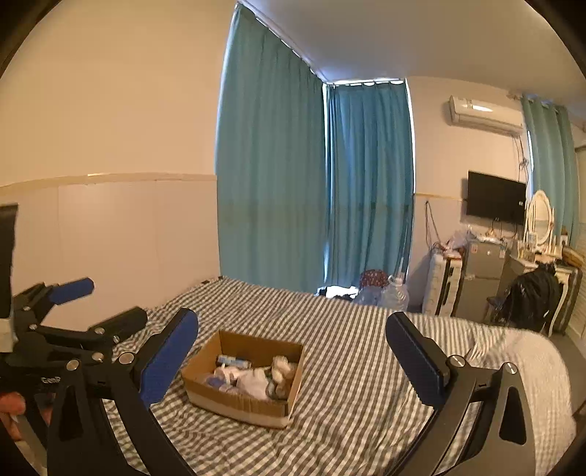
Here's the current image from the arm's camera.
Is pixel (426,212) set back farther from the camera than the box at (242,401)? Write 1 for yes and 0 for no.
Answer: 1
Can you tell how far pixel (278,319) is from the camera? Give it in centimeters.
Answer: It's roughly 69.5 cm from the lens.
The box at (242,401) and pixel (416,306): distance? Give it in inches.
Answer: I get 89.2 in.
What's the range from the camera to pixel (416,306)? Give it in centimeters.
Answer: Approximately 207.3 cm.
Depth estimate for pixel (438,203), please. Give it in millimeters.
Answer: About 1872 mm.
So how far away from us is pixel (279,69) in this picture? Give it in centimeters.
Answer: It's 134.3 cm away.
